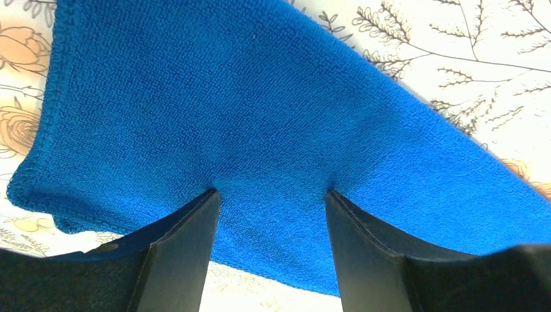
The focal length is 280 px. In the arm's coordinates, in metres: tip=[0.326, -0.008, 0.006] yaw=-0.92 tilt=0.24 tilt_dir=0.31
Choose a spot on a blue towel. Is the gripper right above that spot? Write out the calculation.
Blue towel: pixel (209, 94)
Going straight down, the gripper lands at: (271, 191)
Error right in the image ≈ -0.026 m
Error up in the image ≈ 0.057 m
Image right, in the arm's axes = (cos(yaw), sin(yaw)) = (cos(-0.92), sin(-0.92)) = (0.606, -0.796)
Image up, in the arm's axes = (-sin(yaw), cos(yaw)) = (0.796, 0.606)
Move = error right · image right + error up · image up = -0.026 · (0.606, -0.796) + 0.057 · (0.796, 0.606) = (0.030, 0.055) m
New position = tip + move = (0.326, -0.008) + (0.030, 0.055) = (0.356, 0.047) m
Distance to move = √(0.030² + 0.055²) = 0.063 m
Lined up (within 0.02 m)? 0.063 ≥ 0.02, so no
